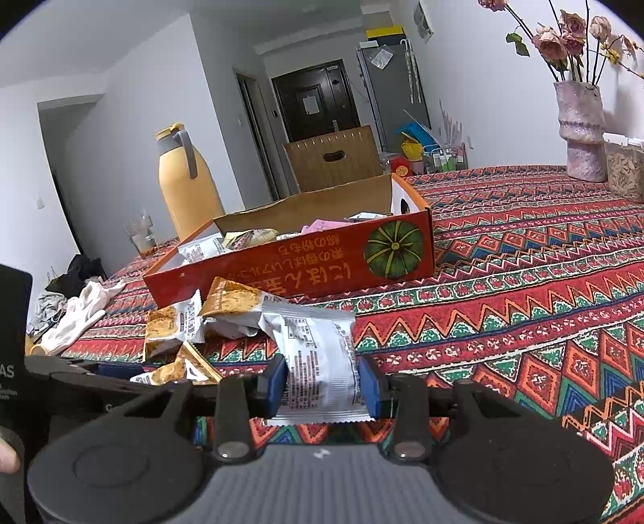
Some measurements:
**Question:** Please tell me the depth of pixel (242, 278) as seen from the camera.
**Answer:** Measured from the camera, pixel (242, 278) is 29.7 cm away.

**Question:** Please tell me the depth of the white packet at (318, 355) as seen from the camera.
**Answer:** Measured from the camera, the white packet at (318, 355) is 14.3 cm away.

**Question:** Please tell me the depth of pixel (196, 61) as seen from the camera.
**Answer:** Measured from the camera, pixel (196, 61) is 205.7 cm away.

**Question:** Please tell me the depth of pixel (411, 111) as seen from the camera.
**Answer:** Measured from the camera, pixel (411, 111) is 252.9 cm away.

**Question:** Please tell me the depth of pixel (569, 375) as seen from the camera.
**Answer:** Measured from the camera, pixel (569, 375) is 13.6 cm away.

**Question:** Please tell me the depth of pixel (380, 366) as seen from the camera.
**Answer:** Measured from the camera, pixel (380, 366) is 20.1 cm away.

